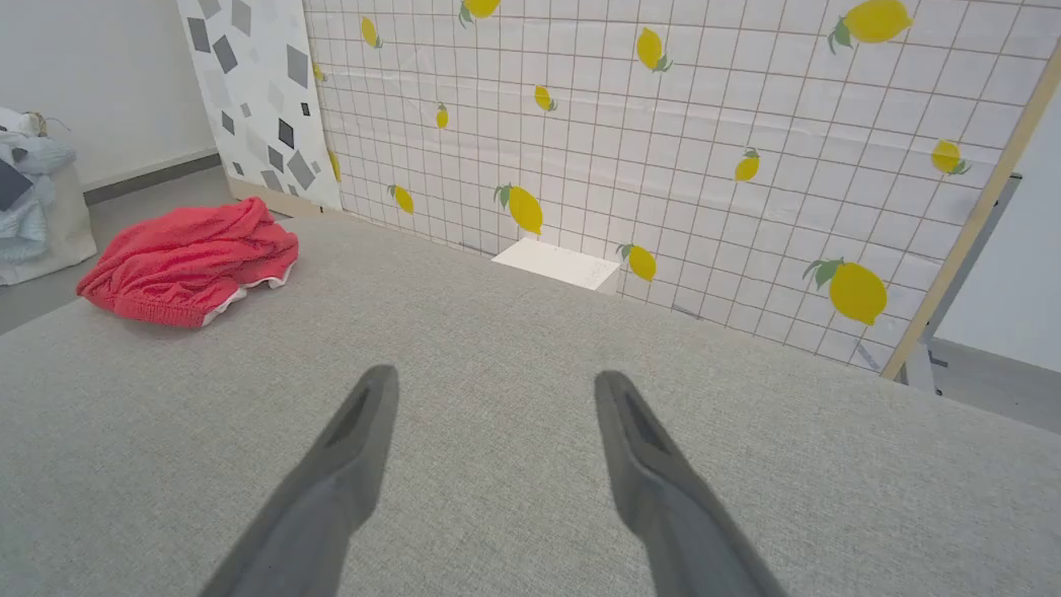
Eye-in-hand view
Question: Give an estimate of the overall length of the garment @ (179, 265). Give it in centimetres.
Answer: 17.1 centimetres.

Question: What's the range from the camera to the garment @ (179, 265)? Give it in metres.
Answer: 0.384 metres.

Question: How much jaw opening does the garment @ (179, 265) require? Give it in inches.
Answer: 3.6 inches.

